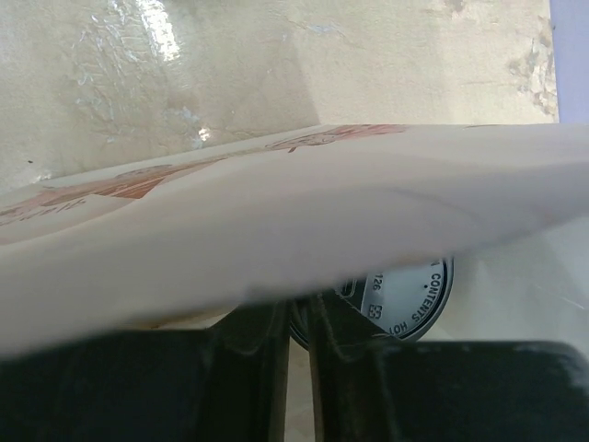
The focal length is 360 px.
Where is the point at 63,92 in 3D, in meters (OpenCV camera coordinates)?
(-0.157, -0.088, 0.236)

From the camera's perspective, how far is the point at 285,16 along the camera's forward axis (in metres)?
0.27

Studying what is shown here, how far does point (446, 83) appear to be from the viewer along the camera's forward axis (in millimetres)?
323

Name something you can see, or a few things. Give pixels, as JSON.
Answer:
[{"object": "takeout coffee", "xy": [405, 293]}]

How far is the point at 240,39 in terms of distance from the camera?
0.26m

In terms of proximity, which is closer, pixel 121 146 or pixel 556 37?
pixel 121 146

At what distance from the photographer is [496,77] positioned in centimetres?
33.9

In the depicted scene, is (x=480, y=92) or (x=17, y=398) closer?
(x=17, y=398)

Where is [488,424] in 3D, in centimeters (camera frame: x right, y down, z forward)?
(1.5, 1.6, 2.9)

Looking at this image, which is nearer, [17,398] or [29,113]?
[17,398]

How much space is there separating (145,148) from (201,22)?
9.7 centimetres

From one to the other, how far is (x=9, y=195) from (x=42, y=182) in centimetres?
2.1

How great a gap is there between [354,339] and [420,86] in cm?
29.5

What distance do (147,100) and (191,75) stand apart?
0.118 ft

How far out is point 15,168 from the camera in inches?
9.32

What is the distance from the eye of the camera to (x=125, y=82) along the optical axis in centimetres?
24.6

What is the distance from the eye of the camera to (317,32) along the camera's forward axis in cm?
27.8

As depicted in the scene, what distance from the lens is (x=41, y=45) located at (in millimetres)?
227
